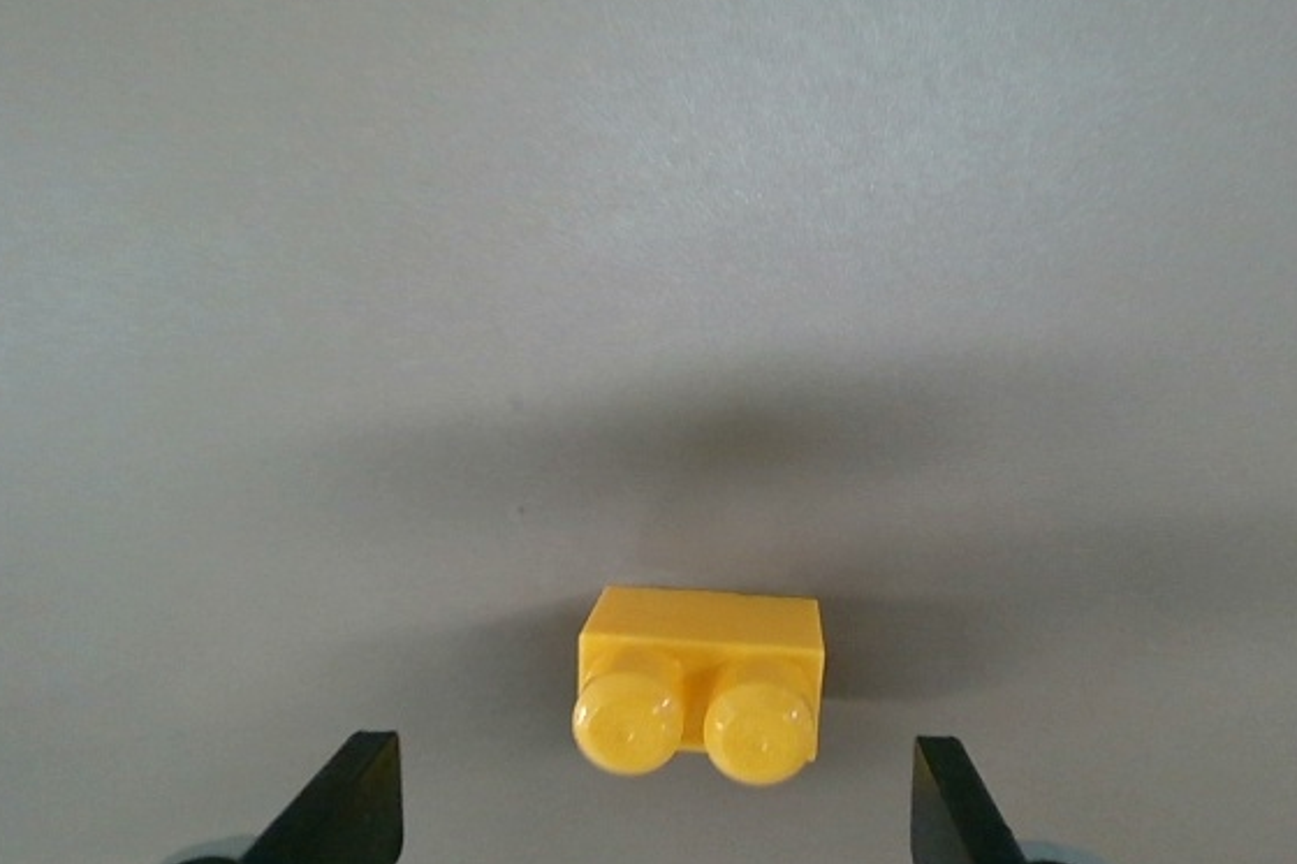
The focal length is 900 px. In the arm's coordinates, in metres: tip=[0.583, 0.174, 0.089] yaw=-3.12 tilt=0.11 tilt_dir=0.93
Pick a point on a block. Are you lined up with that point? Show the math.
Block: pixel (702, 677)
Going straight down, the gripper lands at: (703, 574)
Gap right in the image ≈ 0.003 m
Gap up in the image ≈ -0.017 m
Image right, in the arm's axes = (cos(yaw), sin(yaw)) = (cos(-3.12), sin(-3.12)) = (-1.000, -0.022)
Image up, in the arm's axes = (-sin(yaw), cos(yaw)) = (0.022, -1.000)
Move = gap right * image right + gap up * image up = 0.003 * (-1.000, -0.022) + (-0.017) * (0.022, -1.000) = (-0.003, 0.017) m
New position = tip + move = (0.583, 0.174) + (-0.003, 0.017) = (0.580, 0.191) m
Distance to move = sqrt((-0.003)^2 + 0.017^2) = 0.017 m
Lined up (within 0.02 m)? 0.017 < 0.02, so yes
